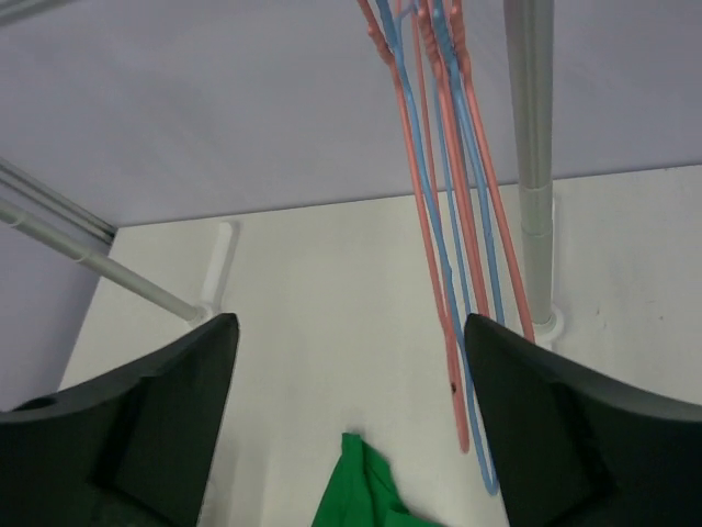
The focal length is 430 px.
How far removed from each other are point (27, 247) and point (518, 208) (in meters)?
0.846

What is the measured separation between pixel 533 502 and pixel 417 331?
19.79 inches

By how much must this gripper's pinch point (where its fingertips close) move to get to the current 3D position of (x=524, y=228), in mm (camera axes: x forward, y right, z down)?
(179, 132, -50)

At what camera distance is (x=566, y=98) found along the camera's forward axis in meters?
0.492

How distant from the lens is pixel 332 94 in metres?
0.521

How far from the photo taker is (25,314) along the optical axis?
762mm

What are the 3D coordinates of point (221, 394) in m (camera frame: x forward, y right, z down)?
(0.131, -0.041, 0.039)

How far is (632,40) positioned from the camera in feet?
1.393

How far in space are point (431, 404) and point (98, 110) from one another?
59.7 centimetres

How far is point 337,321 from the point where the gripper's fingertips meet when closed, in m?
0.497

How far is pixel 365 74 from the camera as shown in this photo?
19.23 inches

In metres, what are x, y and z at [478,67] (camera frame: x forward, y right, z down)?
(0.466, 0.135, -0.219)

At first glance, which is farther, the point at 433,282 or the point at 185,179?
the point at 185,179

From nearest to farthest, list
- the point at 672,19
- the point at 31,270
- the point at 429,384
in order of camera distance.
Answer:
the point at 672,19
the point at 429,384
the point at 31,270

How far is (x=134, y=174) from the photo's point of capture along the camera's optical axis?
2.349 ft

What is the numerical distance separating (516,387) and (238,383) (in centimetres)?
60.5

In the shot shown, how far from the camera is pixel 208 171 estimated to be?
2.270ft

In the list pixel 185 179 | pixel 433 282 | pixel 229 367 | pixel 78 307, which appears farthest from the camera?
pixel 78 307

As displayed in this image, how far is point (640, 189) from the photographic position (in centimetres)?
57.8

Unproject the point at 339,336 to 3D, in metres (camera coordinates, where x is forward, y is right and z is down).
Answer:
(0.630, -0.023, 0.100)

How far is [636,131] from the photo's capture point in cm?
52.9

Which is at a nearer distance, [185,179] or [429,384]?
[429,384]

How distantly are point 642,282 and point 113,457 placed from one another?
0.602 meters

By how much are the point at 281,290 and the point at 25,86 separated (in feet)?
1.438

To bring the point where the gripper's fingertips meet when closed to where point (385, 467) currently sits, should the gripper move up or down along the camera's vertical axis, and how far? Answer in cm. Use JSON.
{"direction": "down", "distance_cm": 22.4}

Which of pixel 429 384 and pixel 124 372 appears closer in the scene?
pixel 124 372

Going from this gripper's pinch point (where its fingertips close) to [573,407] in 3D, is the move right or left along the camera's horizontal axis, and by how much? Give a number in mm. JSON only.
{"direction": "right", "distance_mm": 41}
